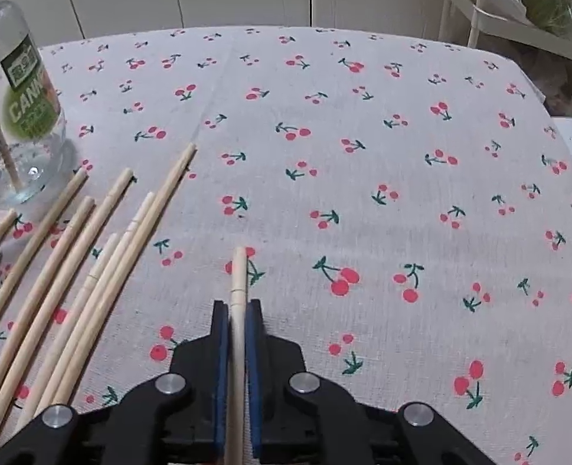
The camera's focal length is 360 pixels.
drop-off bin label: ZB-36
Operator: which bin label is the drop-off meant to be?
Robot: ZB-36
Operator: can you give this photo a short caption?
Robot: gripper holding a thin wooden stick
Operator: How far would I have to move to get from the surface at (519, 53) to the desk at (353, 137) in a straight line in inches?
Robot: 31.9 in
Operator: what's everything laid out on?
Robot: a white cloth with a red cherry print
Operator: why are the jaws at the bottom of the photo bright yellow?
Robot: they aren't yellow, they're black.
